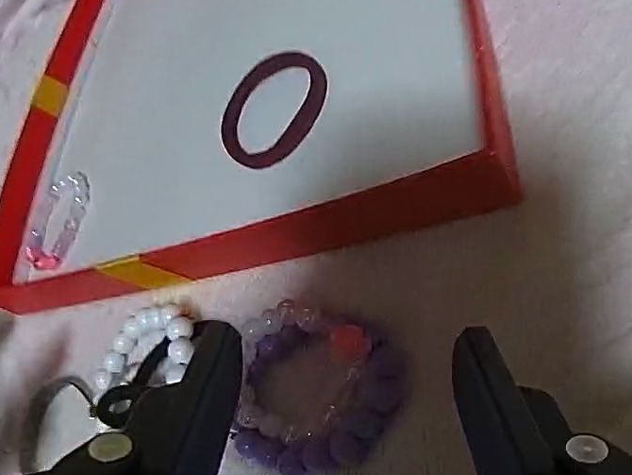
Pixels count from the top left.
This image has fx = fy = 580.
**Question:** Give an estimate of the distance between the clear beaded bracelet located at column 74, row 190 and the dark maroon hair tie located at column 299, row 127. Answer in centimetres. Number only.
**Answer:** 15.1

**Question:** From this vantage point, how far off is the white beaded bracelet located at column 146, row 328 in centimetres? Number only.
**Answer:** 21.5

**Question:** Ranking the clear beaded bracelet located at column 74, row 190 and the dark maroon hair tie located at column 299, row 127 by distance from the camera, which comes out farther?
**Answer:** clear beaded bracelet

